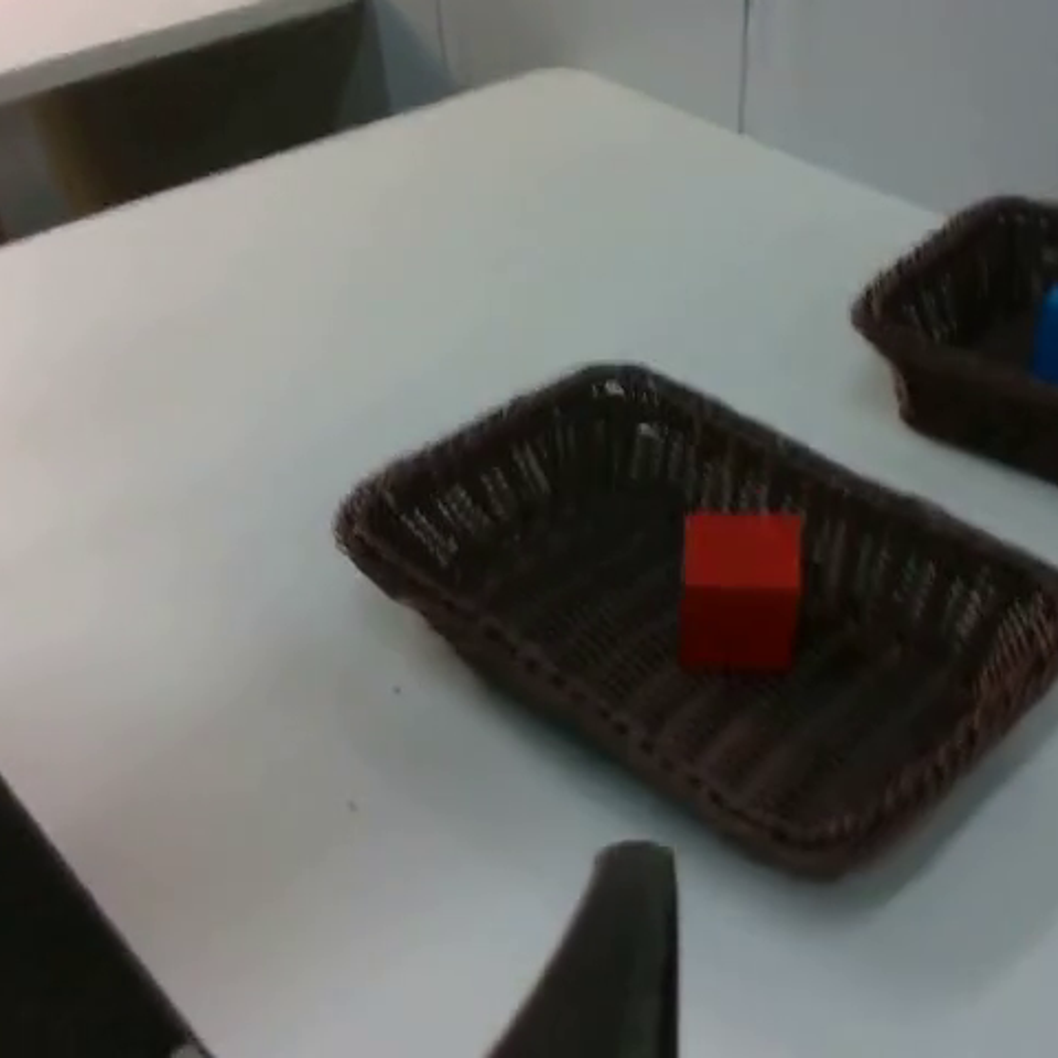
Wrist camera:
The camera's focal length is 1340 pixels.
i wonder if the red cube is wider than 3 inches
No.
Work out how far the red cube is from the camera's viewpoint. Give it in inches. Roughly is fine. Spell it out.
Twenty-two inches.
